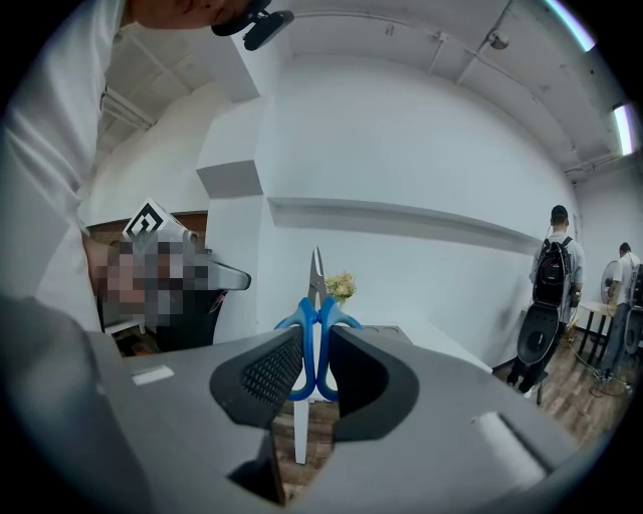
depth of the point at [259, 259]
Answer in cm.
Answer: About 81 cm
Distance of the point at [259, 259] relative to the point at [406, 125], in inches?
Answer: About 50 in
